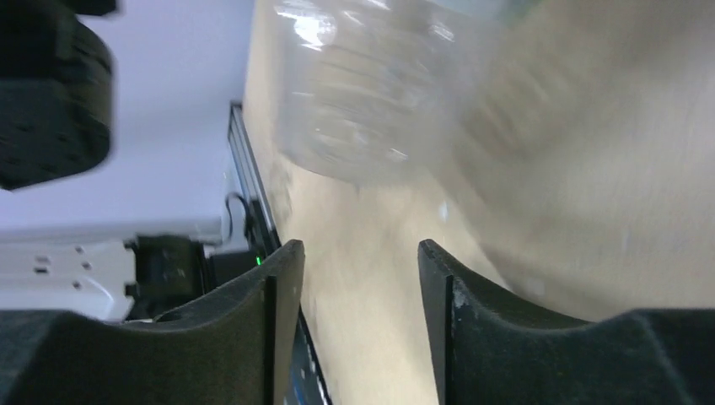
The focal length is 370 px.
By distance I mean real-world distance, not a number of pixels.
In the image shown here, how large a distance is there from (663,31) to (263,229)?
1.366 feet

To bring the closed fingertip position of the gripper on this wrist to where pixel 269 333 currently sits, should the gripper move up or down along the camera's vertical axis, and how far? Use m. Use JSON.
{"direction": "down", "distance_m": 0.018}

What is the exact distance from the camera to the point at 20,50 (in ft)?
0.496

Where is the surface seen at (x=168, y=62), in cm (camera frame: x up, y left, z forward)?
(19.6, 26.4, 48.6)

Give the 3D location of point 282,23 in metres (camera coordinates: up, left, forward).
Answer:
(0.184, 0.082, 0.362)

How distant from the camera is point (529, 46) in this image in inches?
4.99

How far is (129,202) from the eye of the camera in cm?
63.5

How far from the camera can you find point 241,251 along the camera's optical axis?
0.424 metres

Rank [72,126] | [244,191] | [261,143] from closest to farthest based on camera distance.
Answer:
[72,126], [261,143], [244,191]

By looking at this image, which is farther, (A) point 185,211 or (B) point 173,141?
(A) point 185,211

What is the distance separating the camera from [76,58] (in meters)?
0.171

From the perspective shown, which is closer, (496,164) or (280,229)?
(496,164)

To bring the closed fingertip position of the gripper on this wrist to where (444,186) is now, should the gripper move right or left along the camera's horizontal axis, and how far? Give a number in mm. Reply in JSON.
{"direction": "right", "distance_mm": 39}

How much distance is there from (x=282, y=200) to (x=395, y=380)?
23.6 centimetres

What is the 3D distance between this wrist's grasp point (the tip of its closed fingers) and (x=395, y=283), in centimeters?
7.2

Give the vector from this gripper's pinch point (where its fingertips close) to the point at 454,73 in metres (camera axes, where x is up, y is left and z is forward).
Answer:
(0.075, -0.041, 0.010)

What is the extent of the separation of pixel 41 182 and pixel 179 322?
7.46 inches

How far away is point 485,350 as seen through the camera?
0.231 feet

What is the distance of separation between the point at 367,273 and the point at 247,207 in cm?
29.8

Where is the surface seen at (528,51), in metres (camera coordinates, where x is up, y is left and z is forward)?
(0.055, -0.058, 0.127)

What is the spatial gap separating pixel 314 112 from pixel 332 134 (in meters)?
0.042

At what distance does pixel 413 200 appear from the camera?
19.2 centimetres

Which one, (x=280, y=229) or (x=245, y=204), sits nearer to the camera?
(x=280, y=229)

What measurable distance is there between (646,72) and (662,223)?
41 mm

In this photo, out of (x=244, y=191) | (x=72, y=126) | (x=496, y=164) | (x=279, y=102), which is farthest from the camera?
(x=244, y=191)

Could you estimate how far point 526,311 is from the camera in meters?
0.076

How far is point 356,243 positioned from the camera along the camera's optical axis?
25.4 centimetres
